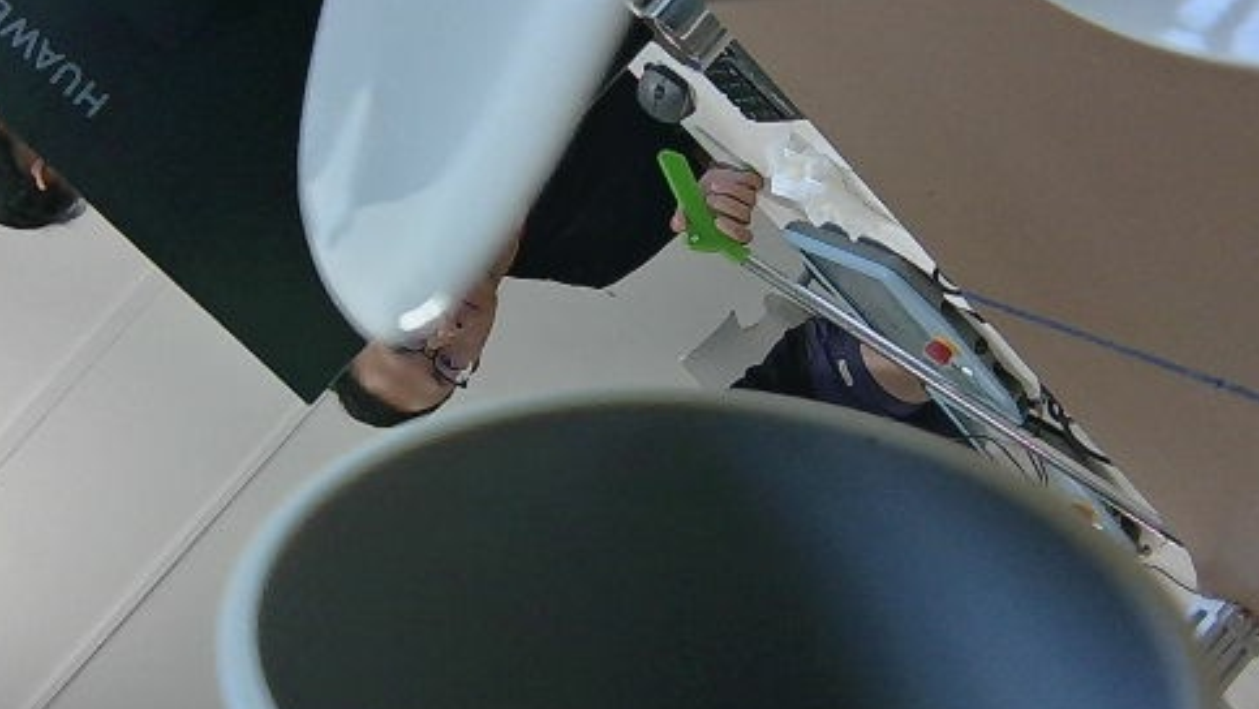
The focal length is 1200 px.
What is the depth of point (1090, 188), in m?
0.57
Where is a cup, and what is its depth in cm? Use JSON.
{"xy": [593, 647], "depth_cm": 15.4}
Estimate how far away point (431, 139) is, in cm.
9.3
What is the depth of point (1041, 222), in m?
0.65
